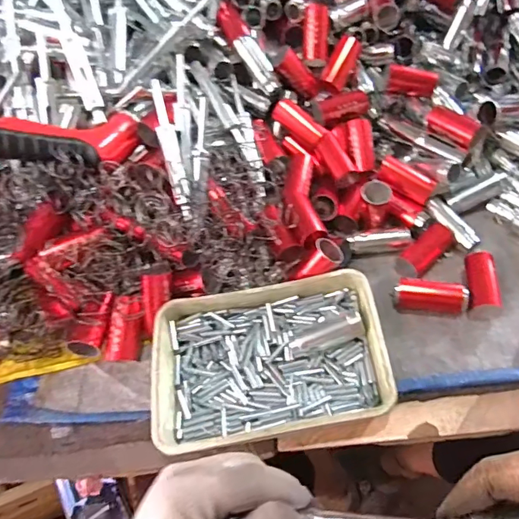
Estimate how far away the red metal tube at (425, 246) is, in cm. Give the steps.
Endpoints: (400, 275), (447, 227)
True size ≈ 7.1 cm
Size in the image = √((447 − 400)² + (275 − 227)²) = 67 px
Focal length ≈ 450 px
Distance = focal length × true size / size in the image = 450 × 7.1 / 67 = 47.7 cm
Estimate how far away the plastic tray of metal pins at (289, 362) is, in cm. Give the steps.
Endpoints: (151, 383), (385, 341)
True size ≈ 21.8 cm
Size in the image = √((385 − 151)² + (383 − 341)²) = 238 px
Distance = focal length × true size / size in the image = 450 × 21.8 / 238 = 41.2 cm
